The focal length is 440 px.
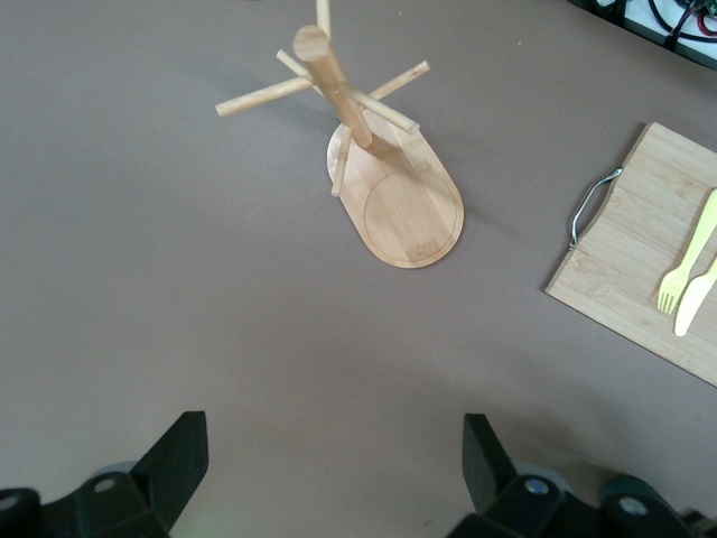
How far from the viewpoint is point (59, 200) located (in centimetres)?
63.0

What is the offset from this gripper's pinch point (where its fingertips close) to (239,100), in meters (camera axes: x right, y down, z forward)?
(-0.082, -0.193, 0.162)

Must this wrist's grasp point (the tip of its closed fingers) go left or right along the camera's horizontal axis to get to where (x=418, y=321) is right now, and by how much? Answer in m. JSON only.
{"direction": "right", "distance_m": 0.086}

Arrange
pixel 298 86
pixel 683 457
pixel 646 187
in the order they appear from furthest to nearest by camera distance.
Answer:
pixel 683 457 > pixel 646 187 > pixel 298 86

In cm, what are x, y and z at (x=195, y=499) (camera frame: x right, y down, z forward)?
(-24.9, 33.6, 64.3)

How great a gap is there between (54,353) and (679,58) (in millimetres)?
938

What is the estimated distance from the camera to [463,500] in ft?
1.951

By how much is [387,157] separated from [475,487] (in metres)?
0.479

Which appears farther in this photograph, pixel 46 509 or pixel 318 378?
pixel 318 378

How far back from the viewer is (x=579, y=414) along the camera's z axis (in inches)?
22.33

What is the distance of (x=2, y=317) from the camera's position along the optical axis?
65.7cm

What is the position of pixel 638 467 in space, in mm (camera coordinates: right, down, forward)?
(362, 254, 564)

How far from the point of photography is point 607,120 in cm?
53.4

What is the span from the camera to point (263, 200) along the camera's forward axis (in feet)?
1.952

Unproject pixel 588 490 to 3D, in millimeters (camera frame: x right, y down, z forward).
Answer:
(302, 289, 574)

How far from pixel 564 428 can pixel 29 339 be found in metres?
0.784

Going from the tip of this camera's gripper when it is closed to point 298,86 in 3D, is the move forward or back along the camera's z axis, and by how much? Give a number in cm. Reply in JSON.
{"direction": "forward", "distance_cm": 17.2}

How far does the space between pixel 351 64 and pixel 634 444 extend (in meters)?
0.620

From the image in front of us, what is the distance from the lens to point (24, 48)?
61.8 centimetres

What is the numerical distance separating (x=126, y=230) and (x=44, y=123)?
196 mm

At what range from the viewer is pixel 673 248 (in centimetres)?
52.2

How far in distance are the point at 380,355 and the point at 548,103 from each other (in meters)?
0.390

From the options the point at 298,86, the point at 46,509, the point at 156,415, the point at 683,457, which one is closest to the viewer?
the point at 46,509

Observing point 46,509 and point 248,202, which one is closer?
point 46,509

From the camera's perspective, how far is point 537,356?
1.863ft

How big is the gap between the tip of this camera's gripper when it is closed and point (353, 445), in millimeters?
477

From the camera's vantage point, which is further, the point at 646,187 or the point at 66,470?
the point at 66,470
